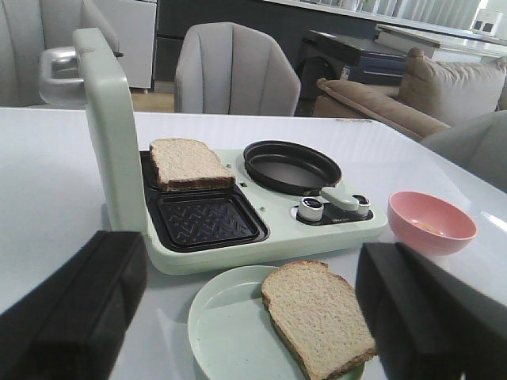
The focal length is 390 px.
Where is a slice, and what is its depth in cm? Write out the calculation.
Pixel: (187, 165)
Edges: (153, 165), (220, 162)
Apparent span = sqrt((220 - 153)^2 + (165 - 162)^2) = 67 px
Actual span ≈ 9.9 cm
Distance = focal length * actual span / apparent span = 390 * 9.9 / 67 = 57.6 cm
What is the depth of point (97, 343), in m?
0.071
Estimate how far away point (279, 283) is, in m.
0.454
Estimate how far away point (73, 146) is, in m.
0.713
